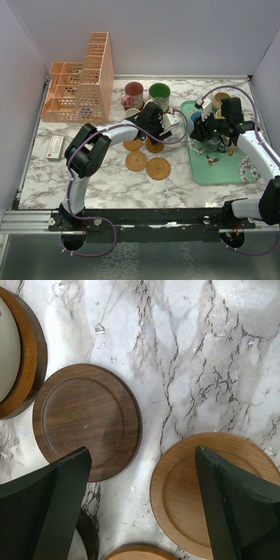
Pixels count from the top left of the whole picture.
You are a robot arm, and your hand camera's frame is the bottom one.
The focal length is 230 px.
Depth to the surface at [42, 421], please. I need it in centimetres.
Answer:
18.4 centimetres
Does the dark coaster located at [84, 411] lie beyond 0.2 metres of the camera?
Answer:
no
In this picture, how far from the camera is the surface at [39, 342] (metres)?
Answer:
0.177 metres
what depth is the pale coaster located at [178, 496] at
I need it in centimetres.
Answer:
15.4 centimetres
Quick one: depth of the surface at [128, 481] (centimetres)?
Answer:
17.5 centimetres
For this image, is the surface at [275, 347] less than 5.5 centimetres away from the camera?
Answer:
no
